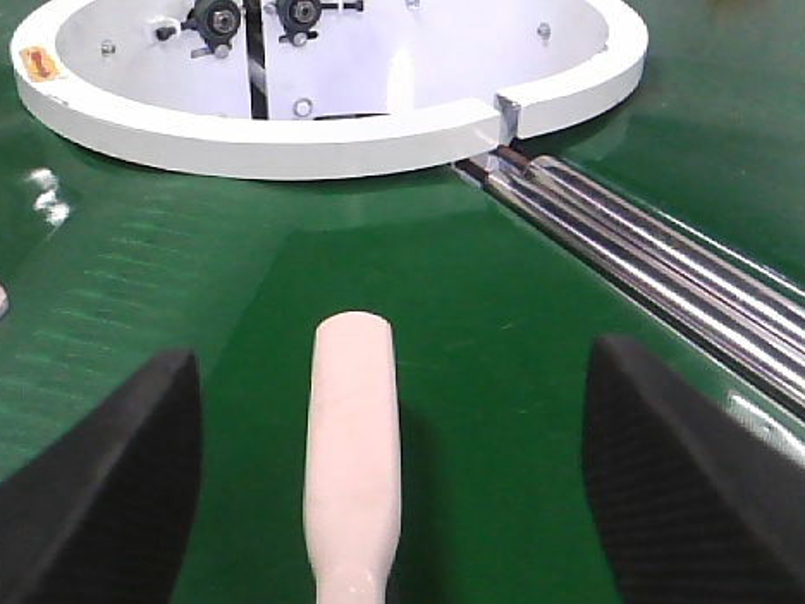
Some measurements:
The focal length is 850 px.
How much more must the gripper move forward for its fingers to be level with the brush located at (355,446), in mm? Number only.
183

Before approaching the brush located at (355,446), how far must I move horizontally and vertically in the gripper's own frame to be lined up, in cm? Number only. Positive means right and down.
(-1.2, 14.8)

